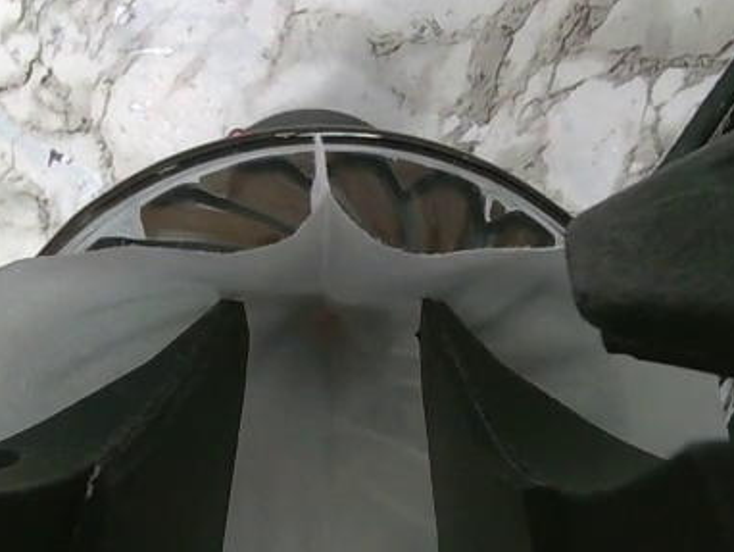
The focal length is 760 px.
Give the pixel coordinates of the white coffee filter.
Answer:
(321, 493)

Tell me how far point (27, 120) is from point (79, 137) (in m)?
0.021

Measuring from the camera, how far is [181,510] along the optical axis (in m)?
0.094

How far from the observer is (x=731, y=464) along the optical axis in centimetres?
3.5

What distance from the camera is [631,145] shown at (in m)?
0.309

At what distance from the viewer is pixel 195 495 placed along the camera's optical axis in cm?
10.1

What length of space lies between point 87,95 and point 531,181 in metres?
0.182

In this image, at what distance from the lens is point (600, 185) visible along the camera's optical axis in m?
0.313

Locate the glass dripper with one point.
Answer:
(410,197)

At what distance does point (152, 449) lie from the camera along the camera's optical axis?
0.082 metres

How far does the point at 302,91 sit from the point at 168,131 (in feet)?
0.183

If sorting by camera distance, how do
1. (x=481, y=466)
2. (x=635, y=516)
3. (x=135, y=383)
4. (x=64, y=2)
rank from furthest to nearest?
(x=64, y=2), (x=135, y=383), (x=481, y=466), (x=635, y=516)

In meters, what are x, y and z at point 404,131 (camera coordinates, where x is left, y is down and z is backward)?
(-0.015, -0.059, -0.302)

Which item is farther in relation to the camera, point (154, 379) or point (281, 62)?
point (281, 62)

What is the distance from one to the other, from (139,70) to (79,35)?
26 mm

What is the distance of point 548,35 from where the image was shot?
0.295 meters

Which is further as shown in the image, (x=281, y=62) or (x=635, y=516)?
(x=281, y=62)

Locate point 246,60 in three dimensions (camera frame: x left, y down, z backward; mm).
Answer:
(47, -85, -291)

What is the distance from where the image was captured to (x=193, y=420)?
100 millimetres
